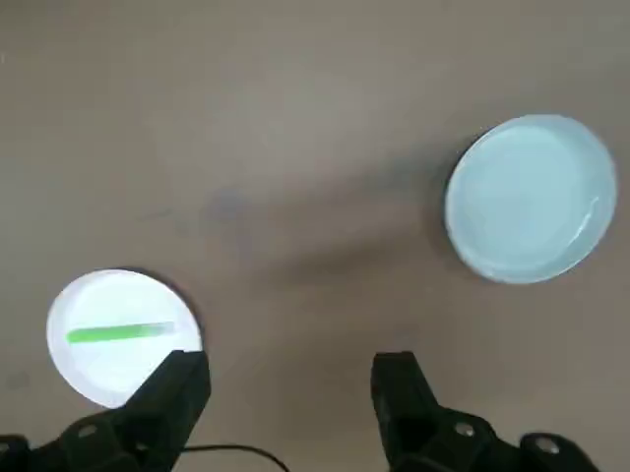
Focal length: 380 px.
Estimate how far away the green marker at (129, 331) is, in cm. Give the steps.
True span ≈ 13.2 cm
Edges: (66, 336), (172, 329)
Span in the image = √((172 - 66)² + (336 - 329)²) = 106 px
Depth = focal length × true span / span in the image = 380 × 13.2 / 106 = 47.3 cm
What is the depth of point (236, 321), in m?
0.465
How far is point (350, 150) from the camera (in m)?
0.423
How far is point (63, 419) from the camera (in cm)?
49.5
